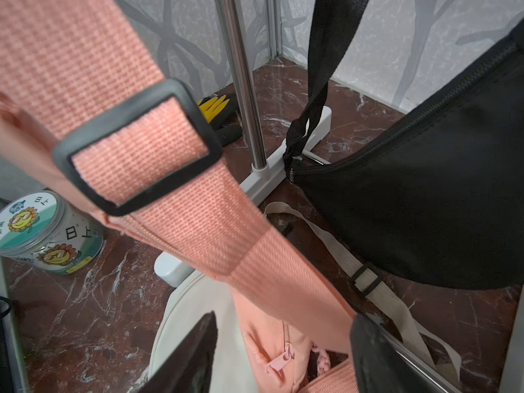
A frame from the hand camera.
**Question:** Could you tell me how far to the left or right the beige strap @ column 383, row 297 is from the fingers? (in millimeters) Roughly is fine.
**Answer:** right by 130 mm

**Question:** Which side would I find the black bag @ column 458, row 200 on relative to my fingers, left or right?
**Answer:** right

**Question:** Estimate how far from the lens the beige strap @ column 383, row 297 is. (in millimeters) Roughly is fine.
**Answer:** 290 mm

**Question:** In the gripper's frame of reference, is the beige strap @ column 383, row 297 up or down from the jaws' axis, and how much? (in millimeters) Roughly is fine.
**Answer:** down by 152 mm

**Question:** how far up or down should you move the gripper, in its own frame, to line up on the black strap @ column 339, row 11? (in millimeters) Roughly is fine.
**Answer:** up by 126 mm

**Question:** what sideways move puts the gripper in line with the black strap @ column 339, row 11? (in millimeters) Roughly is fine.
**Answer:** right by 39 mm

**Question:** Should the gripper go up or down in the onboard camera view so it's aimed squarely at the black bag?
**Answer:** up

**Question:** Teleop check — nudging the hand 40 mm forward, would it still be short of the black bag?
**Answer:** yes

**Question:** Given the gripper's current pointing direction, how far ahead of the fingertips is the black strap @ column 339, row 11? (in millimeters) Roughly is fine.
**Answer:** 133 mm

